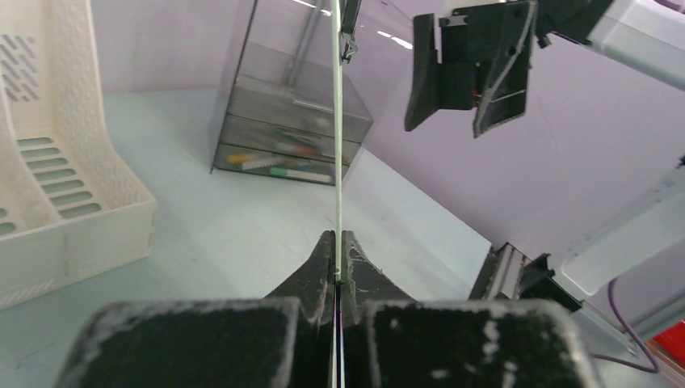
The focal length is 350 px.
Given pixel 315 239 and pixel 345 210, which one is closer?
pixel 315 239

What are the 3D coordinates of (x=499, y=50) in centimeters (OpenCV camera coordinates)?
(13.6, -12.7, 30.3)

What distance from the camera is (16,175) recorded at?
36.3 centimetres

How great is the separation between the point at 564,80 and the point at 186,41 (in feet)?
2.462

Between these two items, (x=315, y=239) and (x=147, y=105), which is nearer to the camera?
(x=315, y=239)

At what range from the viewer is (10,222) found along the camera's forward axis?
0.363 m

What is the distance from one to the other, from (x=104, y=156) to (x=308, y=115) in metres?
0.285

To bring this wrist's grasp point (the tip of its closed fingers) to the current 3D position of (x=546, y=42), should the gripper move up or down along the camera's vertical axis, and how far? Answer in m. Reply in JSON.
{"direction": "up", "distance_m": 0.182}

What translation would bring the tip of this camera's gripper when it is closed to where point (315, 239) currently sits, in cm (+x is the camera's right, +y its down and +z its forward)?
(-4.5, 5.3, 40.6)

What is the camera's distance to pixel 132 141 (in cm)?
54.5

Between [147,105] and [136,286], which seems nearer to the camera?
[136,286]

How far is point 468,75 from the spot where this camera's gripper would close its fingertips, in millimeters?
280

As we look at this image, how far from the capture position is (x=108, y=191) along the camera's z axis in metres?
0.421

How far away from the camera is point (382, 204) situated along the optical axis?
2.366 ft

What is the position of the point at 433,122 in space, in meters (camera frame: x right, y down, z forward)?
(0.214, -0.175, 0.833)

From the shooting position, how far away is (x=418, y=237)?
0.689 metres

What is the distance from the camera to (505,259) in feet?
2.509

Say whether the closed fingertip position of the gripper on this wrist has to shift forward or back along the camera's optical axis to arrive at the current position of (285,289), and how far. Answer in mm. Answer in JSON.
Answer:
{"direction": "back", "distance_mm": 64}

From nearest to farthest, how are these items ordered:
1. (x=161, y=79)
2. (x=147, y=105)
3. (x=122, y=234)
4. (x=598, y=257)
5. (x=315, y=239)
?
(x=122, y=234) → (x=598, y=257) → (x=315, y=239) → (x=147, y=105) → (x=161, y=79)

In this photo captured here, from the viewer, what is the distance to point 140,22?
1.932ft

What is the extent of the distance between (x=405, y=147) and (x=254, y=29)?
0.527 metres

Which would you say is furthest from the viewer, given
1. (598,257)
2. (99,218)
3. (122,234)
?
(598,257)

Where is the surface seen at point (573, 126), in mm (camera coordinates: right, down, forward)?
(463, -139, 694)

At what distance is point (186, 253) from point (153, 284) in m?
0.057

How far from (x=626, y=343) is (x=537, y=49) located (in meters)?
0.623

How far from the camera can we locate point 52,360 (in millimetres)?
297

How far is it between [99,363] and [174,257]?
0.437 m
